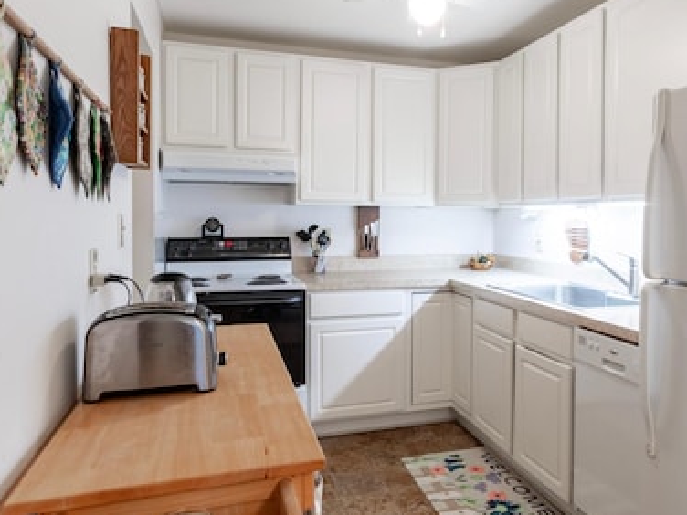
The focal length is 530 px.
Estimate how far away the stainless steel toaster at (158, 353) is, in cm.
129.1
